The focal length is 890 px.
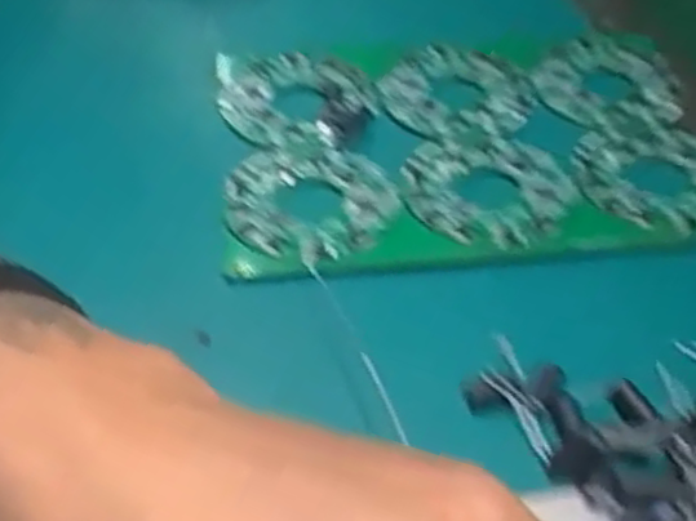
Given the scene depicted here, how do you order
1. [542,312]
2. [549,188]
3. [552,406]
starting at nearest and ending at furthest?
[552,406] < [542,312] < [549,188]

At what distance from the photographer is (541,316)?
313mm

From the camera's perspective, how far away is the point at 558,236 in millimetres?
340

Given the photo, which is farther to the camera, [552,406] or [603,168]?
[603,168]

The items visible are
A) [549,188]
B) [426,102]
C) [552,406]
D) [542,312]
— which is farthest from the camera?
[426,102]

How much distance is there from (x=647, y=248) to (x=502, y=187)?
0.061 meters

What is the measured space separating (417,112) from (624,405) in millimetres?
172

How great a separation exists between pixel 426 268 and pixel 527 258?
0.039m

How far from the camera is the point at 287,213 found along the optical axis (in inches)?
13.70

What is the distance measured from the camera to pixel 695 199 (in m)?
0.354

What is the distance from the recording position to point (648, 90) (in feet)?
1.349

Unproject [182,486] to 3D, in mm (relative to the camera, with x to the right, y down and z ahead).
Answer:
(-31, 42, 168)

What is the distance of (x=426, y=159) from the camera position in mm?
376

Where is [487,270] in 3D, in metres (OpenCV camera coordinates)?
(0.052, 0.004, 0.331)

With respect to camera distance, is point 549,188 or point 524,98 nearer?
point 549,188

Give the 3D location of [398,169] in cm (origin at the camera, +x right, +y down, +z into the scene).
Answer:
(2.1, -3.7, 36.7)

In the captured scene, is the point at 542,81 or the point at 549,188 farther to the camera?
the point at 542,81

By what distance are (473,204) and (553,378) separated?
0.297ft

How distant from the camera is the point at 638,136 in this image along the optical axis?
386 mm

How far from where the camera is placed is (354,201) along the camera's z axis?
1.162 feet

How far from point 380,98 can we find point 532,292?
13.1 cm

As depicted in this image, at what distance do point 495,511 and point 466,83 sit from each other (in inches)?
11.44

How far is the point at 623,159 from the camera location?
374mm
